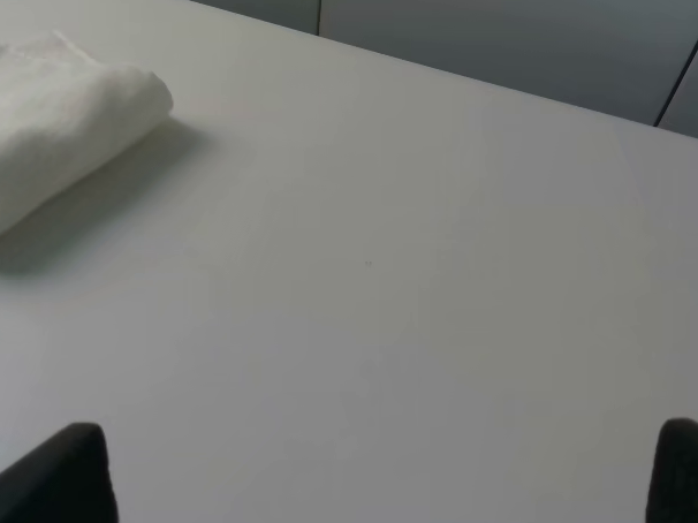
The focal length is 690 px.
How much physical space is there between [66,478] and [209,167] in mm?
434

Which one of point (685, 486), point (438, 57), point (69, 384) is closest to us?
point (685, 486)

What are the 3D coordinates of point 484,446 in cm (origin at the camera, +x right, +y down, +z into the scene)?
(7.7, 10.5, 39.4)

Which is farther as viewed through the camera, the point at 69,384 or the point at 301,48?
the point at 301,48

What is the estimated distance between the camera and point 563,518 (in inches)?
14.60

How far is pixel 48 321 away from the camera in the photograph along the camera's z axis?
16.47 inches

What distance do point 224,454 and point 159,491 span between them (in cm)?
3.7

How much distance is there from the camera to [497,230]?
0.507 meters

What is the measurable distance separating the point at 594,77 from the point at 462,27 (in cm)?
15.1

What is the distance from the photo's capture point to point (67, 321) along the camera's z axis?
16.51 inches

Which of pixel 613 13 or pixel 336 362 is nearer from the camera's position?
pixel 336 362

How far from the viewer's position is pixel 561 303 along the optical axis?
46.9 cm

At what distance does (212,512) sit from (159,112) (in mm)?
303

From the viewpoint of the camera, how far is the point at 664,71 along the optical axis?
71.9cm

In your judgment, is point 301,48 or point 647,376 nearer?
point 647,376

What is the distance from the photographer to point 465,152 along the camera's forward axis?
1.842 feet

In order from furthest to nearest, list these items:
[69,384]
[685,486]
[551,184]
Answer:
[551,184], [69,384], [685,486]

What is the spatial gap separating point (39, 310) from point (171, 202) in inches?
4.58

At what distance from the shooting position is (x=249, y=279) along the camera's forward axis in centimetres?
45.3

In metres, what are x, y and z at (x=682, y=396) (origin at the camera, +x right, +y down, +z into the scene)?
(0.206, 0.083, 0.430)

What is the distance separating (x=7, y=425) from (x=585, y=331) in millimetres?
350

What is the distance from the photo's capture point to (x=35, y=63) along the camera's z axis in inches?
21.53

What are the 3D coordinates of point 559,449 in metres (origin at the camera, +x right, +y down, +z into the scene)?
(0.120, 0.107, 0.397)
